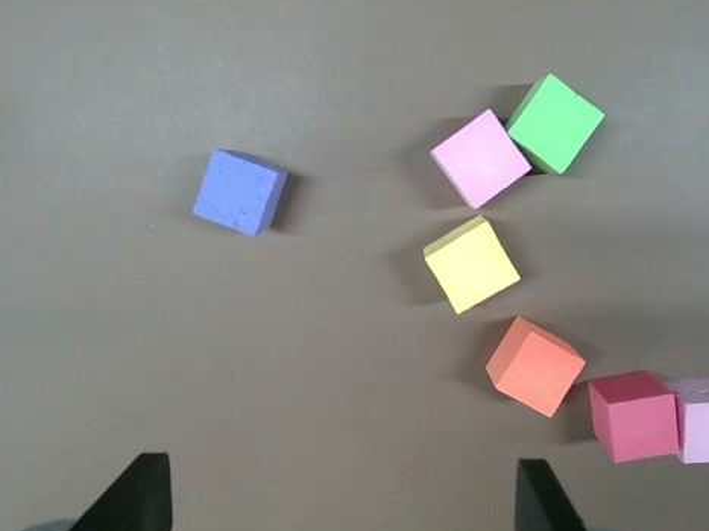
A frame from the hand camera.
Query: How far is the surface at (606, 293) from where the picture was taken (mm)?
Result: That's 567 millimeters.
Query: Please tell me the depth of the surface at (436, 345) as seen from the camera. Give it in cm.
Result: Approximately 58.9 centimeters.
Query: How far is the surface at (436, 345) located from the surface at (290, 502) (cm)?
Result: Looks like 23.4 centimeters.
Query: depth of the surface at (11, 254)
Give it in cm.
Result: It's about 60.7 centimeters away.
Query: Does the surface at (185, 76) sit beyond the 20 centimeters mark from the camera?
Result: Yes.
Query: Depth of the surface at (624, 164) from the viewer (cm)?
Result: The camera is 54.5 centimeters from the surface at (624, 164).
